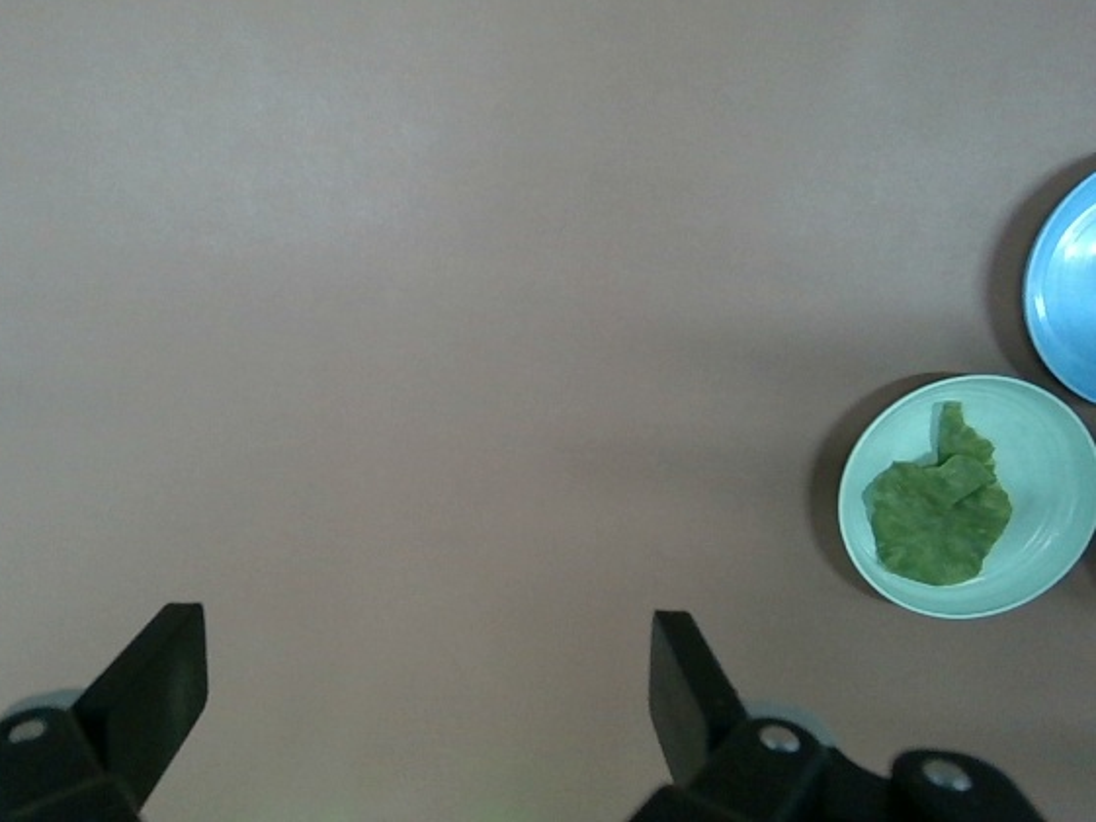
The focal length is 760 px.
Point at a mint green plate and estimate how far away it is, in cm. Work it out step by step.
Location: (1046, 452)
Edges: (967, 375), (967, 617)
Size in the image = 617 − 375 = 242 px
True size ≈ 20.0 cm
Distance from the camera = focal length × true size / size in the image = 760 × 20.0 / 242 = 62.8 cm
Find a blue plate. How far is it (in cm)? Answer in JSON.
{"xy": [1059, 293], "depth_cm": 57.6}
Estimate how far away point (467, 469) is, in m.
0.631
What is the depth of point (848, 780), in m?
0.103
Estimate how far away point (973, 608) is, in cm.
60.9
